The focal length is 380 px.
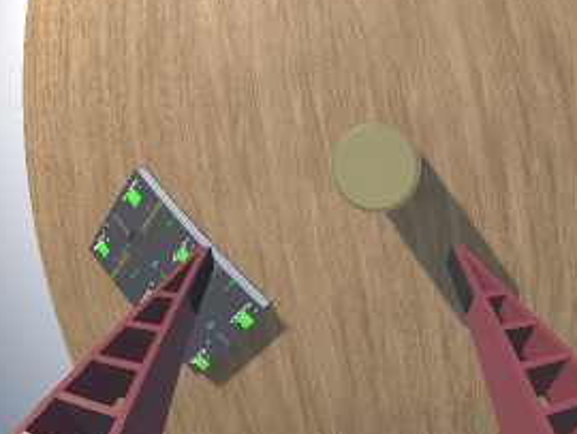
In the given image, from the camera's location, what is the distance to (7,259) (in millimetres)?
2054

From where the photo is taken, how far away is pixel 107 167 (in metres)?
0.500

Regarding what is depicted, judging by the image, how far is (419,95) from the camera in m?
0.349

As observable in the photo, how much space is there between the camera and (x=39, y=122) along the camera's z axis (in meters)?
0.548

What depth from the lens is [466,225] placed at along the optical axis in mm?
357

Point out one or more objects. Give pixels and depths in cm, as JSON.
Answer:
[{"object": "can", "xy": [375, 167], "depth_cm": 25.9}, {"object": "book", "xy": [157, 246], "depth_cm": 45.9}]

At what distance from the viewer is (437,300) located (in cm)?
38.1

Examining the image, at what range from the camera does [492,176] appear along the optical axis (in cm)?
33.9
